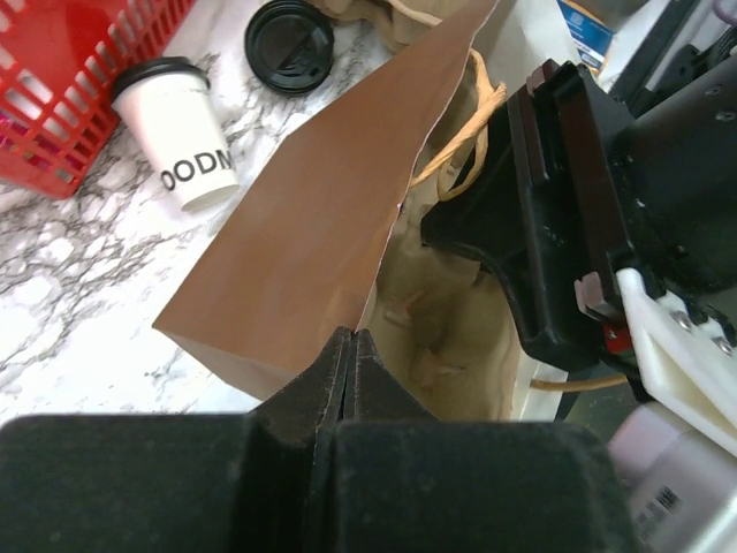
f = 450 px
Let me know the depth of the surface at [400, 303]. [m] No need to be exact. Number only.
0.23
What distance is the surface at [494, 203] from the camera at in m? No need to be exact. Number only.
0.17
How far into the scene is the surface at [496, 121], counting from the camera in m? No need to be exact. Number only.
0.17
